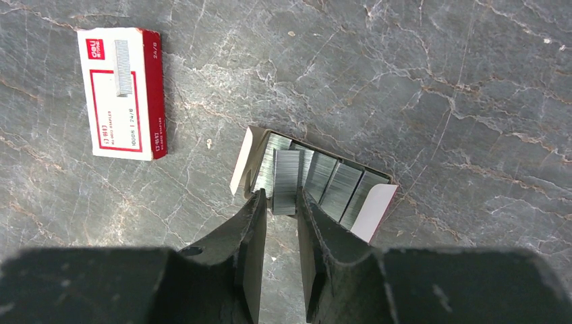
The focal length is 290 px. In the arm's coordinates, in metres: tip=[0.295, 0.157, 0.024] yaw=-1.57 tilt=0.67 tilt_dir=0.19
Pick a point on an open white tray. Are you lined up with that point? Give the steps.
Open white tray: pixel (241, 158)
Where the gripper would land if lowered vertically: (281, 195)
Offset right in the image ≈ -0.022 m
Offset up in the image ≈ 0.018 m
Image right, in the arm's axes = (cos(yaw), sin(yaw)) = (cos(-1.57), sin(-1.57)) = (0.001, -1.000)
Image up, in the arm's axes = (-sin(yaw), cos(yaw)) = (1.000, 0.001)
Move = offset right × image right + offset up × image up = -0.022 × (0.001, -1.000) + 0.018 × (1.000, 0.001) = (0.018, 0.022) m
New position = tip + move = (0.295, 0.157) + (0.018, 0.022) = (0.313, 0.179) m
Distance to move = √(0.018² + 0.022²) = 0.028 m
Lined up (within 0.02 m)? 0.028 ≥ 0.02, so no
